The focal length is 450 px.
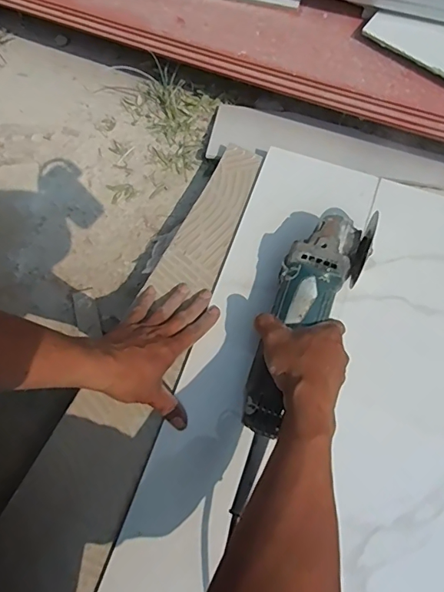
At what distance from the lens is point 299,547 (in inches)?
11.90

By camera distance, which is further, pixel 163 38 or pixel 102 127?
pixel 102 127

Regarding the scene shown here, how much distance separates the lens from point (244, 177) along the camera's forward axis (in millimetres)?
595

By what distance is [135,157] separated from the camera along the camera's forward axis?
695 millimetres

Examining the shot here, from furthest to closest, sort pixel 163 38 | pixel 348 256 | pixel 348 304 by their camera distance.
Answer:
pixel 163 38
pixel 348 304
pixel 348 256

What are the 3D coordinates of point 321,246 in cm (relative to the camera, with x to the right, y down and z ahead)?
(10.7, -5.5, 47.8)

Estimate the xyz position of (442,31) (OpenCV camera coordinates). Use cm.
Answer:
(28.4, -34.2, 53.9)

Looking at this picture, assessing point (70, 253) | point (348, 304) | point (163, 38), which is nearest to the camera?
point (348, 304)

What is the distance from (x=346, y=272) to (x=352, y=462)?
7.86 inches

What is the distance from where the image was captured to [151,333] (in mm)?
491

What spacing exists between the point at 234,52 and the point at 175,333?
0.382 metres

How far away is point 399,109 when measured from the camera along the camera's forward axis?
54.4 cm

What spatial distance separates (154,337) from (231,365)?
0.306 feet

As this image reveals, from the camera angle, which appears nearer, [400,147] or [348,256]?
[348,256]

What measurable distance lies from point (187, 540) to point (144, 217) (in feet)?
1.380

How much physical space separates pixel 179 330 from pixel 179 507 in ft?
0.583

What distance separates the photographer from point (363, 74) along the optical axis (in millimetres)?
550

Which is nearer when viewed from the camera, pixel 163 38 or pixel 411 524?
pixel 411 524

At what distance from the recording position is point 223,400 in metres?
0.508

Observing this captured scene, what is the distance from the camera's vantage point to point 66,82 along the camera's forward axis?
743mm

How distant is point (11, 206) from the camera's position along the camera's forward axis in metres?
0.679

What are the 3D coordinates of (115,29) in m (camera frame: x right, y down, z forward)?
(-0.154, -0.385, 0.603)

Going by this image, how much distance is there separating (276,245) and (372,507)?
0.300 meters
